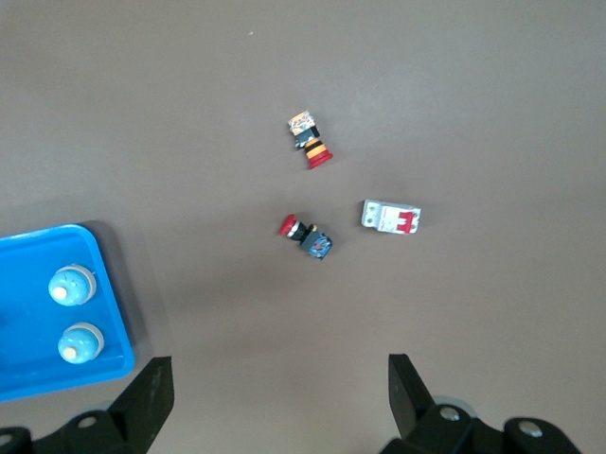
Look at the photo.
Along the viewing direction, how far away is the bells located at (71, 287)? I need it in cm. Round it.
Depth: 56 centimeters.
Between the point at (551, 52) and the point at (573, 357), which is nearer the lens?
The point at (551, 52) is in front.
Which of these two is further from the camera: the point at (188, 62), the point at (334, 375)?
That would be the point at (334, 375).
